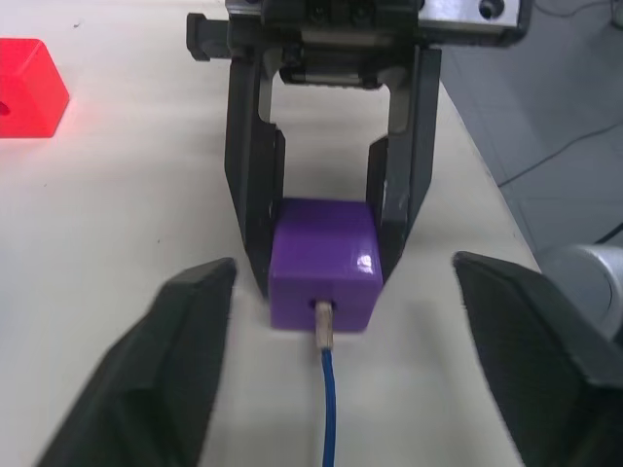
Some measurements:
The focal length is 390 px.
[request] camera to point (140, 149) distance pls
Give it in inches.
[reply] 6.4 inches.
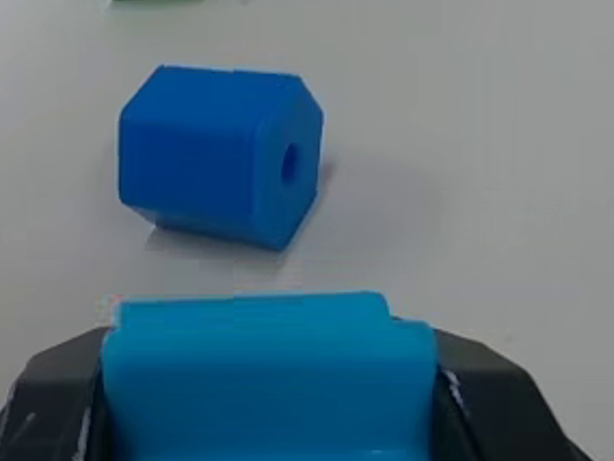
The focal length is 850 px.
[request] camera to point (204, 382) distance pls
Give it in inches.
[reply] 2.9 inches.
